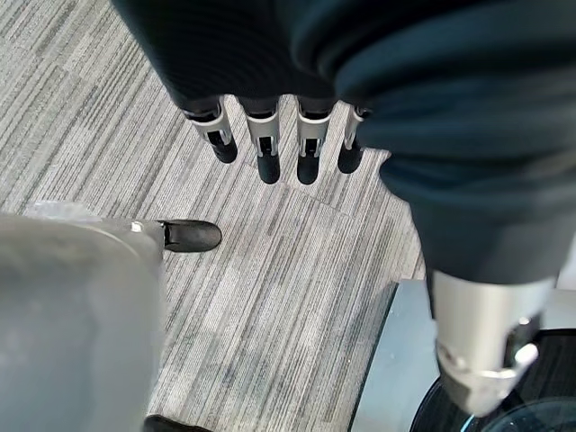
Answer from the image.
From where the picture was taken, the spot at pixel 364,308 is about 65.9cm away.
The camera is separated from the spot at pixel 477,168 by 5.3cm.
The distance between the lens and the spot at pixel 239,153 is 59.9cm.
